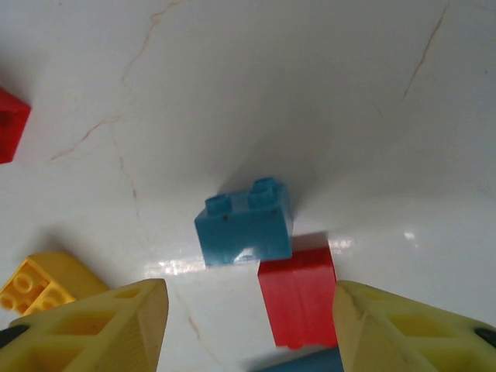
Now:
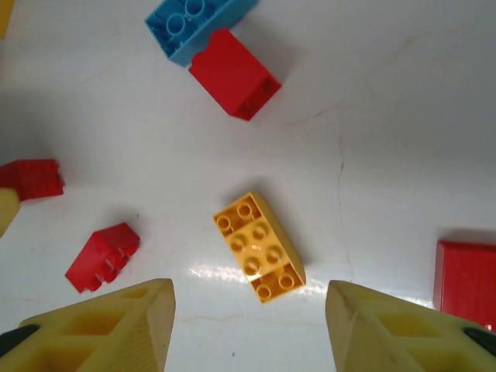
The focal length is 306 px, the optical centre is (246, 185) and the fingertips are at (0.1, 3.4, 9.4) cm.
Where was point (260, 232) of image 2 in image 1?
[50, 302]
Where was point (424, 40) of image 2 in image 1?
[171, 13]
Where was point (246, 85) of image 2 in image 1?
out of view
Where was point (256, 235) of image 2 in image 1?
[50, 306]
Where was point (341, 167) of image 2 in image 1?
[134, 195]
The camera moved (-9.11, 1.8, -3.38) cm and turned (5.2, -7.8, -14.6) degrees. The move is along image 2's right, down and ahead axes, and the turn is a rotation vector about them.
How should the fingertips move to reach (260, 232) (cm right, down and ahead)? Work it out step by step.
Same point in image 1: (50, 302)
Lens distortion: small
With the camera's turn undone = (50, 302) rotated by (-5.2, 7.8, 14.6) degrees = (75, 278)
Parallax in x = 75 − 260 = -185 px
Pixels from centre = 75 − 246 = -171 px
Depth = (focal length × move right − pixels from centre × move ahead) ÷ parallax = (306 × (-9.11) − (-171) × (-3.38)) ÷ (-185) = (-2787.66 − 577.98) ÷ (-185) = -3365.64 ÷ (-185) = 18.2 cm
Right of the camera = (x − centre x) × depth ÷ focal length = (260 − 246) × 18.2 ÷ 306 = 0.8 cm
Down from the camera = (y − centre y) × depth ÷ focal length = (232 − 185) × 18.2 ÷ 306 = 2.8 cm
Offset = (right, down, depth) − fingertips = (0.8, 2.8, 18.2) − (0.1, 3.4, 9.4) = (0.7, -0.6, 8.8) cm
Between the fingers? no
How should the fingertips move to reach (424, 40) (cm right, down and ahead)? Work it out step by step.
Same point in image 1: (171, 13)
Lens distortion: small
With the camera's turn undone = (171, 13) rotated by (-5.2, 7.8, 14.6) degrees = (255, 42)
Parallax in x = 255 − 424 = -169 px
Pixels from centre = 255 − 246 = 9 px
Depth = (focal length × move right − pixels from centre × move ahead) ÷ parallax = (306 × (-9.11) − 9 × (-3.38)) ÷ (-169) = (-2787.66 − (-30.42)) ÷ (-169) = -2757.24 ÷ (-169) = 16.3 cm
Right of the camera ≈ 9.6 cm
Down from the camera ≈ -7.9 cm
Offset = (right, down, depth) − fingertips = (9.6, -7.9, 16.3) − (0.1, 3.4, 9.4) = (9.5, -11.3, 6.9) cm
Between the fingers? no
